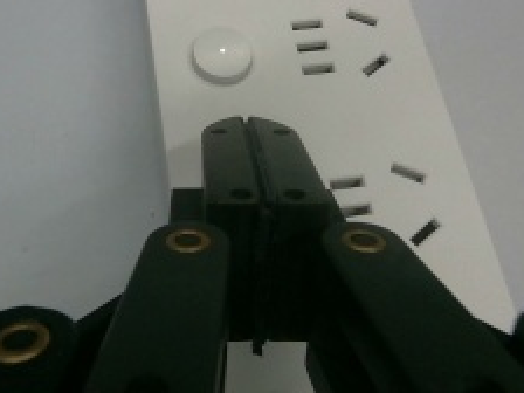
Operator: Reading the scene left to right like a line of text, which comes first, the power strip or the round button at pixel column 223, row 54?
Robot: the round button
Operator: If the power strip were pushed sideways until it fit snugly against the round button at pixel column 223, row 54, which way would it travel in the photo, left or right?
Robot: left
